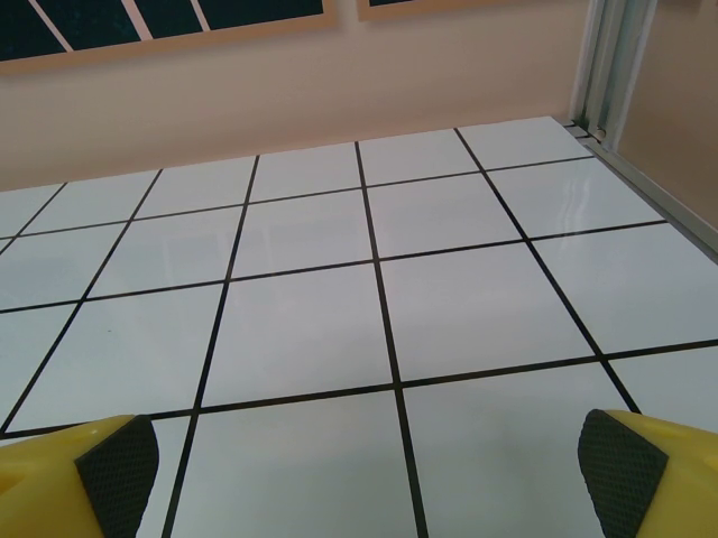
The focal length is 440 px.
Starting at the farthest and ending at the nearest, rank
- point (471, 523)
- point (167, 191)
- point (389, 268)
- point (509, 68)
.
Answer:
1. point (509, 68)
2. point (167, 191)
3. point (389, 268)
4. point (471, 523)

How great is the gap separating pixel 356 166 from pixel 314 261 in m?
0.138

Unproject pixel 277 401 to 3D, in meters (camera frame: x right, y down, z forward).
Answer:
(-0.040, 0.063, 0.218)

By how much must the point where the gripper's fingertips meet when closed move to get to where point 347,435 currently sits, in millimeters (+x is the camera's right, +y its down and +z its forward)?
(-7, 39, 107)

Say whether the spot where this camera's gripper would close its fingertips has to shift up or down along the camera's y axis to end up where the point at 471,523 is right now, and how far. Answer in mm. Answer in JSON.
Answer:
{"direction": "down", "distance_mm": 60}

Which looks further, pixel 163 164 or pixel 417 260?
pixel 163 164

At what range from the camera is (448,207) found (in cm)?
33.5

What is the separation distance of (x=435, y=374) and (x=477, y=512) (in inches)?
2.61

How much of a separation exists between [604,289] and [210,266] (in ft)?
0.826

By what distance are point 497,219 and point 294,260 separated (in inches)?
5.80

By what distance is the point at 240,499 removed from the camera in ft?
0.599

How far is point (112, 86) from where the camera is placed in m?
0.423

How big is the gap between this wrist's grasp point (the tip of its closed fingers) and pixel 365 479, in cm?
10.4

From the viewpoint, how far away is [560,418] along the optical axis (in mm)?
195

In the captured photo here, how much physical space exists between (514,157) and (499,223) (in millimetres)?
106

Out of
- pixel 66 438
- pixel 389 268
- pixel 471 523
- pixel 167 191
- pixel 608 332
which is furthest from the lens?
pixel 167 191

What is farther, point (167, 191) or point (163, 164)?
point (163, 164)

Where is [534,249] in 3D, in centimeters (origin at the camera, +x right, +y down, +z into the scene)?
(11.4, -1.6, 28.6)

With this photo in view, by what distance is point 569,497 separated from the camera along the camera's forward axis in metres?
0.169

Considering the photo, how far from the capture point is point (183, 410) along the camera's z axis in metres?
0.220

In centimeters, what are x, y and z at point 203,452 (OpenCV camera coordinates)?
(-7.1, 8.2, 20.1)

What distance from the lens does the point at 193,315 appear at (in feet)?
0.895

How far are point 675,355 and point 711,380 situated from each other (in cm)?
1.7

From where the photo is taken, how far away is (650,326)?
228 millimetres

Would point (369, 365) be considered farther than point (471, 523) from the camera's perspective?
Yes

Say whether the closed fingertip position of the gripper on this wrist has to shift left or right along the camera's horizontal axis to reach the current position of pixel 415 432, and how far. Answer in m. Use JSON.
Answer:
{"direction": "right", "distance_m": 0.023}

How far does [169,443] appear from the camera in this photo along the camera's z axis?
0.678 feet
